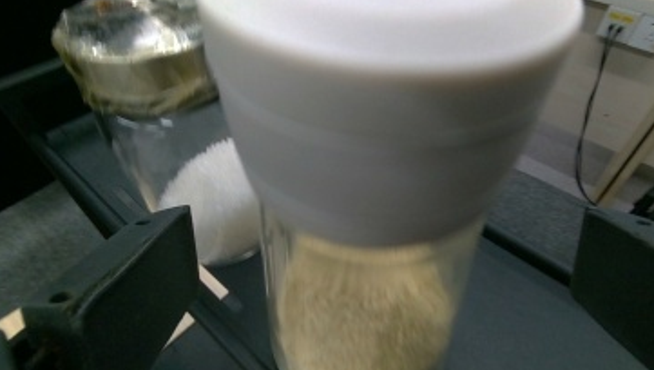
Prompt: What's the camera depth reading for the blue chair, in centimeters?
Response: no blue chair in this image

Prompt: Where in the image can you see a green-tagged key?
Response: no green-tagged key in this image

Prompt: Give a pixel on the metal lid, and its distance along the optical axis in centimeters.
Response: (149, 86), 12.5 centimeters

